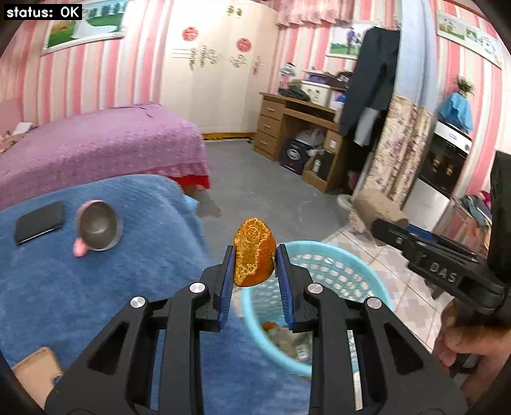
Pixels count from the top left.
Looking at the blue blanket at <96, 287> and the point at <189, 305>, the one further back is the blue blanket at <96, 287>.
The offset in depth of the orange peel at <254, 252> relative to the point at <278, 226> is -1.09 m.
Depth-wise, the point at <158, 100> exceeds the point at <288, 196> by 0.34 m.
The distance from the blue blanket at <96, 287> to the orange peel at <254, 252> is 0.25 m.
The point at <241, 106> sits 2.49 m from the camera.
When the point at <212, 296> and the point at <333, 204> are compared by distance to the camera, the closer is the point at <212, 296>.
